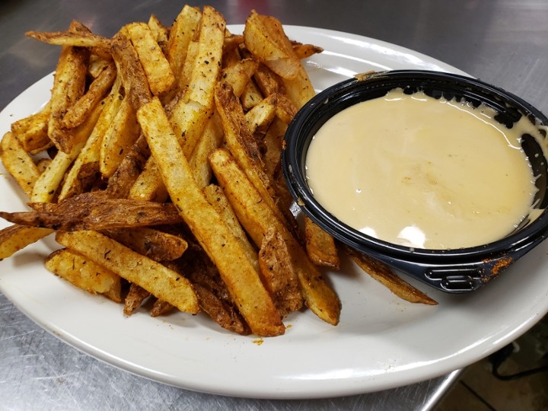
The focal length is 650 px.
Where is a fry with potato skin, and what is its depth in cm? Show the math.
Position in the image: (208, 225)
Opposite edges: (141, 109), (272, 335)
Size in pixels = sqrt((272 - 141)^2 + (335 - 109)^2) = 261 px
Physical size ≈ 9.5 cm
Distance from the camera = focal length * physical size / size in pixels = 650 * 9.5 / 261 = 23.7 cm
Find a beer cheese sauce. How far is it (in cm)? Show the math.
Position in the image: (422, 171)
Opposite edges: (306, 157), (534, 185)
Size in pixels = sqrt((534 - 306)^2 + (185 - 157)^2) = 230 px
Physical size ≈ 9.3 cm
Distance from the camera = focal length * physical size / size in pixels = 650 * 9.3 / 230 = 26.3 cm
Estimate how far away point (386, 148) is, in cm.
27.3
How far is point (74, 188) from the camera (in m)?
0.261
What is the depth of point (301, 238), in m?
0.263
